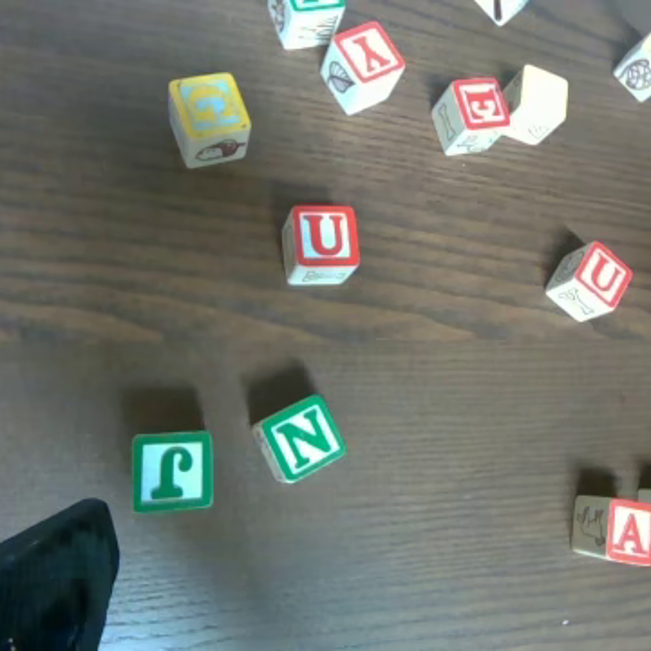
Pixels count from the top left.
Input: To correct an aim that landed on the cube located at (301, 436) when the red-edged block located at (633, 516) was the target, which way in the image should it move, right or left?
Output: Right
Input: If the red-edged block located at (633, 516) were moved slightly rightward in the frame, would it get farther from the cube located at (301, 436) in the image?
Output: Yes
